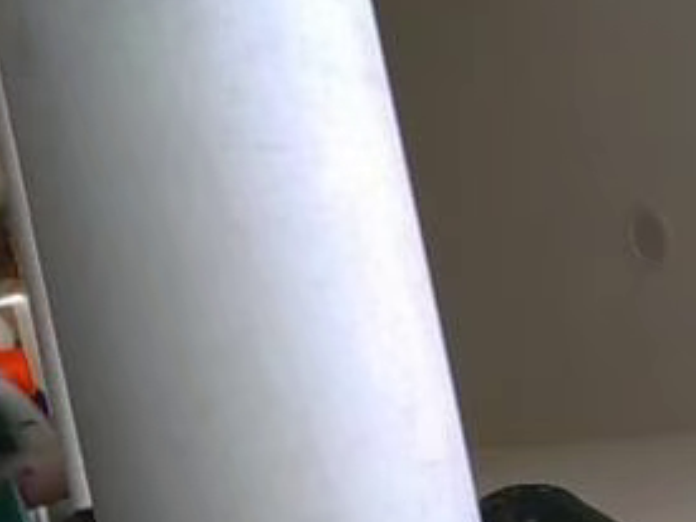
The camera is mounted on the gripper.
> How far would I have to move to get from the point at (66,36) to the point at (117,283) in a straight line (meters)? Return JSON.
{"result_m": 0.017}
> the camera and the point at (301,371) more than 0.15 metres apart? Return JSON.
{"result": false}
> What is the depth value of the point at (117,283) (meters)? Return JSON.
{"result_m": 0.070}
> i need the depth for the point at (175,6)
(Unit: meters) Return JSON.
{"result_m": 0.067}
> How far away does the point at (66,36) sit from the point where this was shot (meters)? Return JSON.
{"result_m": 0.069}
